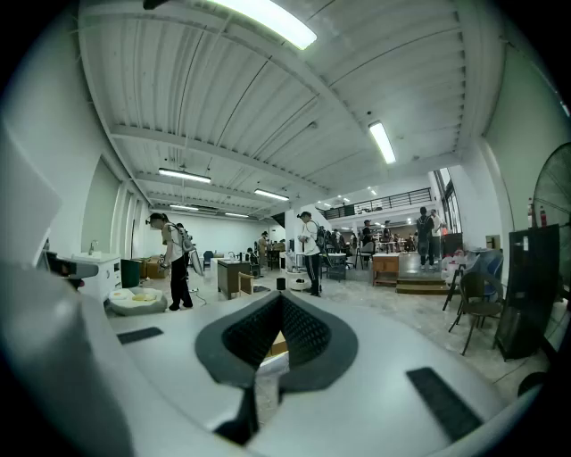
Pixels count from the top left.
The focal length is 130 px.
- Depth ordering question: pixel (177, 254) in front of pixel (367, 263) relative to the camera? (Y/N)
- Y
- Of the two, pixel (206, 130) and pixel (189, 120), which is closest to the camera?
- pixel (189, 120)
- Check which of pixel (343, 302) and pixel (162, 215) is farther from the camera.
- pixel (343, 302)
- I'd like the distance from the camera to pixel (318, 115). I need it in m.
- 1.58 m
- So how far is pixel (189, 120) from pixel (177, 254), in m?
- 1.97 m
